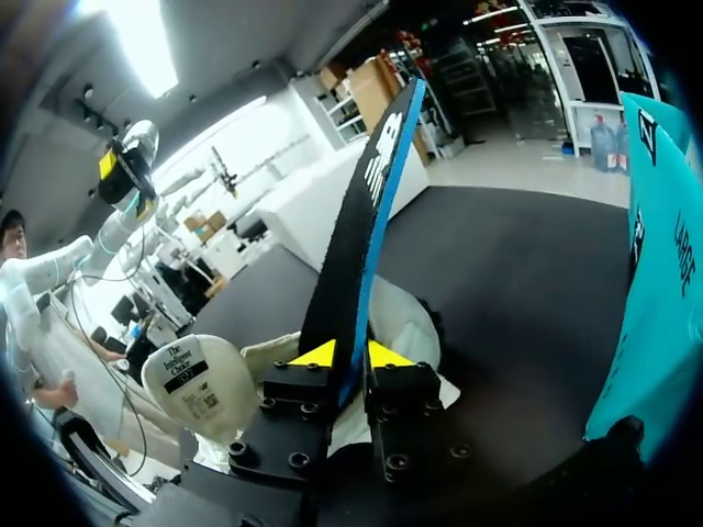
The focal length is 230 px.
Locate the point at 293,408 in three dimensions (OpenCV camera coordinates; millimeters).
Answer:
(-21, 54, 69)

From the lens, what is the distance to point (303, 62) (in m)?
3.446

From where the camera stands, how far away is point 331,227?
1.238ft

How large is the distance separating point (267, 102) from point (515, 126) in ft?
14.747

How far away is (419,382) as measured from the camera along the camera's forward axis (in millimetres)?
74

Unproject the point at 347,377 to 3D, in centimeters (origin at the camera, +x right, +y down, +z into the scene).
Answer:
(-0.2, 5.7, 10.1)

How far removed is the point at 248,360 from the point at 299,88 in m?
5.253

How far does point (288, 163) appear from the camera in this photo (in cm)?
416.5

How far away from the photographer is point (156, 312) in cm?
159.2

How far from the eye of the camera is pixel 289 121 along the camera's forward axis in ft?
13.281

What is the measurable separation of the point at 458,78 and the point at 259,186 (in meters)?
4.002

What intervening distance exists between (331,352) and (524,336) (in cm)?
16.7

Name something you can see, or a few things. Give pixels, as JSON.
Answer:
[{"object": "sneaker", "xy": [412, 324]}, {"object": "insole", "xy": [369, 209]}]

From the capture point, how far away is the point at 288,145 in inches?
153.10

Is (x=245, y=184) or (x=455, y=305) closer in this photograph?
(x=455, y=305)

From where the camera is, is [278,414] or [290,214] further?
[290,214]

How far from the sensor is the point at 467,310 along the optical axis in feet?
0.680

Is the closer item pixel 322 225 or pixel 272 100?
pixel 322 225
